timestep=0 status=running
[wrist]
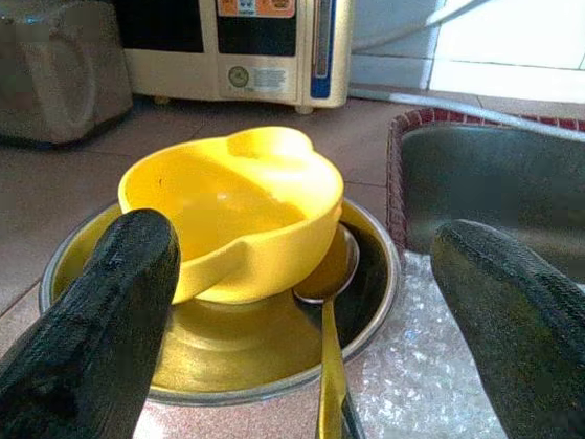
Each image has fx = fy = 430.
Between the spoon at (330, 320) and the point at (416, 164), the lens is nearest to the spoon at (330, 320).
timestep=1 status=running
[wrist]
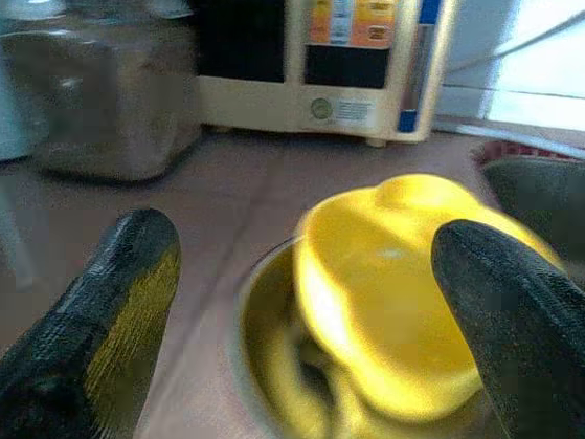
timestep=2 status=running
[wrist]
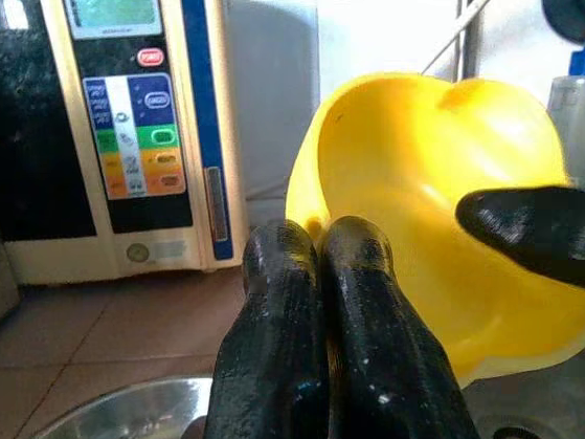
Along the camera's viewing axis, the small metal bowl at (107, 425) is 22.1cm out.
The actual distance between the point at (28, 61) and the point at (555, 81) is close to 54.3cm.
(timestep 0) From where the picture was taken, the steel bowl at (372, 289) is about 19.0cm away.
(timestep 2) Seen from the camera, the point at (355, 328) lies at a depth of 6.5cm.
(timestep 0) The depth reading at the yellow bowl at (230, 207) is 24.9cm.
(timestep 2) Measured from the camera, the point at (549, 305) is 15.1cm away.
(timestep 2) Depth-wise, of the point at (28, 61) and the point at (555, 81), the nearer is the point at (28, 61).
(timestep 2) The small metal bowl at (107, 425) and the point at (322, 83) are 41.9cm apart.
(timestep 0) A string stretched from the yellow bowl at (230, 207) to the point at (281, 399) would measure 12.0cm.
